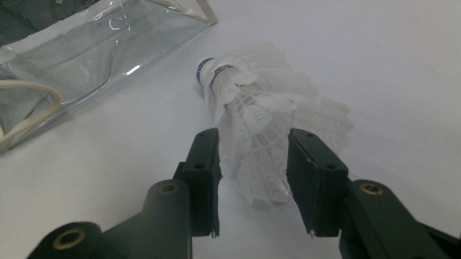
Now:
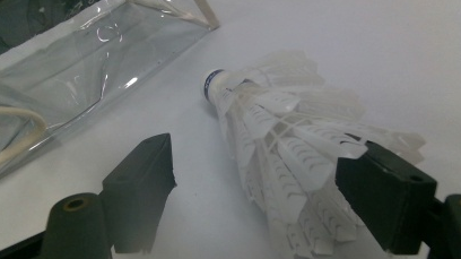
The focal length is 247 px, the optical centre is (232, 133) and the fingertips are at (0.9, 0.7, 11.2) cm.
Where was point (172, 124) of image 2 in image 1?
[169, 104]
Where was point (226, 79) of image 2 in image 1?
[214, 65]
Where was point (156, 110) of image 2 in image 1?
[156, 91]
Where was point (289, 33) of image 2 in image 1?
[278, 30]
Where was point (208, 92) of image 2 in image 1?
[200, 76]
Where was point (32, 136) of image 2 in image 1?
[49, 109]
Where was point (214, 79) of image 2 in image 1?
[205, 65]
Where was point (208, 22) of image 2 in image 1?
[207, 18]
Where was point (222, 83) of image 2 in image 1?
[210, 68]
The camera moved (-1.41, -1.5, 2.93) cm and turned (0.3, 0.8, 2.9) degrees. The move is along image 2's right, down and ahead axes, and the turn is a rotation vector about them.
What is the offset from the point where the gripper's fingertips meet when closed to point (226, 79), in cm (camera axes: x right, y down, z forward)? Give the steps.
Same point in image 1: (214, 65)
Lens distortion: small
Without the rotation = (214, 65) rotated by (-0.3, -0.8, -2.9) degrees = (207, 67)
Parallax in x = 207 − 226 = -19 px
Pixels from centre = 207 − 232 = -25 px
Depth = (focal length × move right − pixels from centre × move ahead) ÷ parallax = (247 × (-1.41) − (-25) × 2.93) ÷ (-19) = (-348.27 − (-73.25)) ÷ (-19) = -275.02 ÷ (-19) = 14.5 cm
Right of the camera = (x − centre x) × depth ÷ focal length = (226 − 232) × 14.5 ÷ 247 = -0.4 cm
Down from the camera = (y − centre y) × depth ÷ focal length = (79 − 133) × 14.5 ÷ 247 = -3.2 cm
From the fingertips = (right, down, depth) − fingertips = (-0.4, -3.2, 14.5) − (0.9, 0.7, 11.2) = (-1.3, -3.9, 3.3) cm
Between the fingers? no
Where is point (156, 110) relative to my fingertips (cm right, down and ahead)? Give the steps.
Same point in image 1: (156, 91)
Lens distortion: small
Without the rotation = (156, 91) rotated by (-0.3, -0.8, -2.9) degrees = (150, 96)
Parallax in y = 96 − 110 = -14 px
Pixels from centre = 96 − 133 = -37 px
Depth = (focal length × move down − pixels from centre × move ahead) ÷ parallax = (247 × (-1.5) − (-37) × 2.93) ÷ (-14) = (-370.5 − (-108.41)) ÷ (-14) = -262.09 ÷ (-14) = 18.7 cm
Right of the camera = (x − centre x) × depth ÷ focal length = (156 − 232) × 18.7 ÷ 247 = -5.8 cm
Down from the camera = (y − centre y) × depth ÷ focal length = (110 − 133) × 18.7 ÷ 247 = -1.7 cm
From the fingertips = (right, down, depth) − fingertips = (-5.8, -1.7, 18.7) − (0.9, 0.7, 11.2) = (-6.7, -2.4, 7.5) cm
Between the fingers? no
